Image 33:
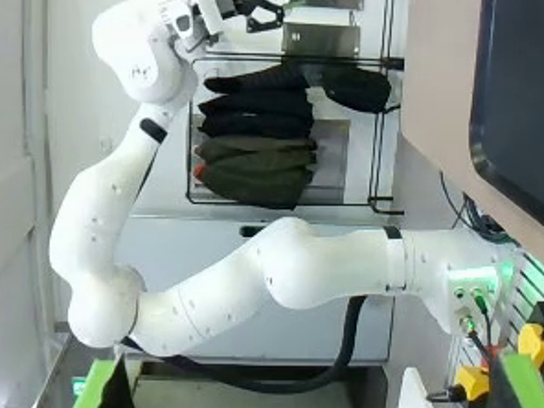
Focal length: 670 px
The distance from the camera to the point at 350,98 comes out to 4.18 metres.
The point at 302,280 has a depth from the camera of 0.99 metres.
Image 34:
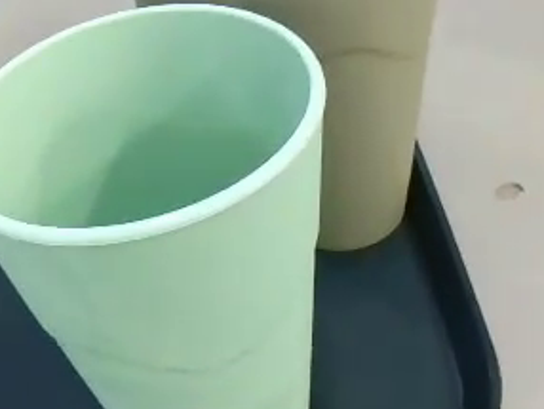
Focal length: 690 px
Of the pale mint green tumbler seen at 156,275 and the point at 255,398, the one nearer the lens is the pale mint green tumbler seen at 156,275.
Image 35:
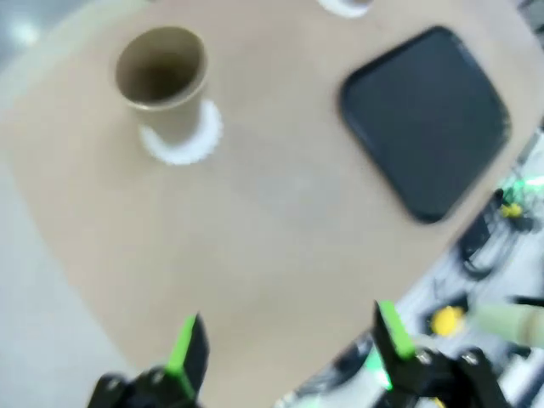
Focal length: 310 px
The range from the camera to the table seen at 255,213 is 0.39 metres.
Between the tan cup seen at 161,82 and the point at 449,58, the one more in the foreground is the tan cup seen at 161,82.
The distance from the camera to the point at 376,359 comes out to 0.52 metres.
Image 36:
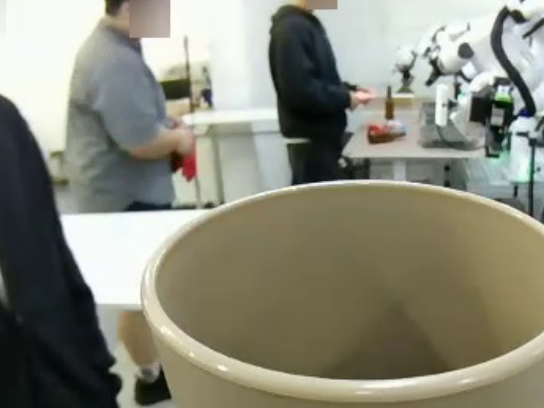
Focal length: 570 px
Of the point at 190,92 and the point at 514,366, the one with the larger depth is the point at 190,92.
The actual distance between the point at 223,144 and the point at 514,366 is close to 4.09 metres.
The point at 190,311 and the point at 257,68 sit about 3.94 metres from each other.
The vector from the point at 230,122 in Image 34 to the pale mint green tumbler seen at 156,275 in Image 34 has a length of 0.08 metres.
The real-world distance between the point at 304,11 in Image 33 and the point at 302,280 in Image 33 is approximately 3.53 metres.
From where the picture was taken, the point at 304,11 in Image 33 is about 4.24 metres away.
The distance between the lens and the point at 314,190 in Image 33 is 4.56 metres.
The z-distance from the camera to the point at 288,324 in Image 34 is 0.17 metres.
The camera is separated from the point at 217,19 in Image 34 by 0.18 metres.
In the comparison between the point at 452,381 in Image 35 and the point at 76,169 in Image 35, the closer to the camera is the point at 452,381 in Image 35.
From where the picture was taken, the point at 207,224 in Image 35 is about 0.38 metres away.
